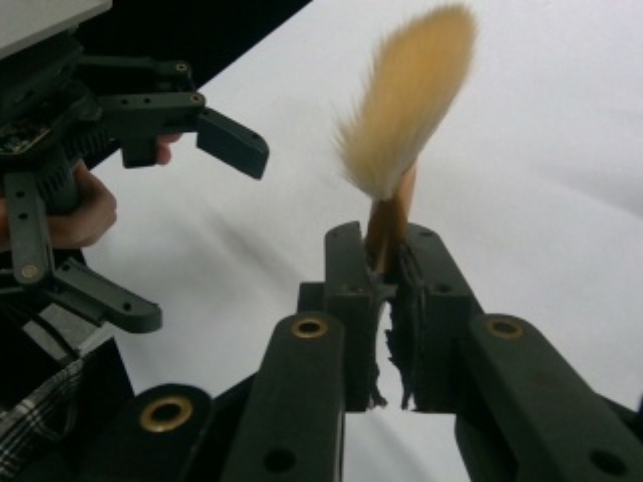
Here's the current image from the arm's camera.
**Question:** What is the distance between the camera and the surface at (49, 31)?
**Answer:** About 172mm from the camera.

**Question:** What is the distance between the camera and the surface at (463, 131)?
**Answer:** About 305mm from the camera.

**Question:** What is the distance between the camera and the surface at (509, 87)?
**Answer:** About 311mm from the camera.

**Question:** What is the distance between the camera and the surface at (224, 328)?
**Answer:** About 291mm from the camera.

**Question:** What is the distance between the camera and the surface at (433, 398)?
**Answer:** About 79mm from the camera.

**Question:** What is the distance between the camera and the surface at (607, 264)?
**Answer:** About 211mm from the camera.

